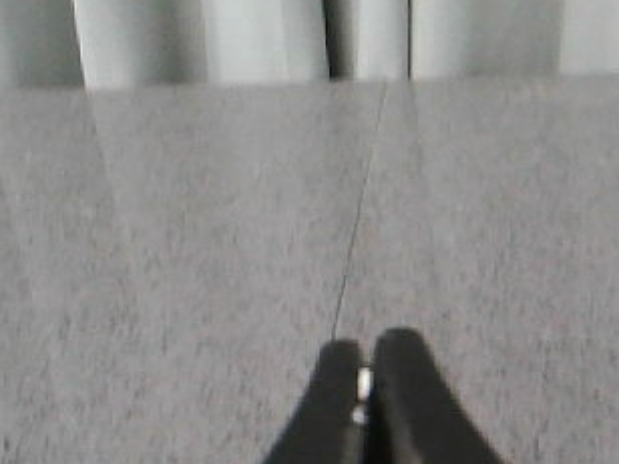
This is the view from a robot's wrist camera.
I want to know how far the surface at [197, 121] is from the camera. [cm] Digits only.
67.5
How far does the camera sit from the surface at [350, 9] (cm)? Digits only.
69.9
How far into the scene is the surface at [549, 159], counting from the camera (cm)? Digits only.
57.4
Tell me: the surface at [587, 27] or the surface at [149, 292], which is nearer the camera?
surface at [149, 292]
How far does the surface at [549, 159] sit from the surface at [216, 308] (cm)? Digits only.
22.5
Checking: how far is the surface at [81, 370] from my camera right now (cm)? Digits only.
43.8
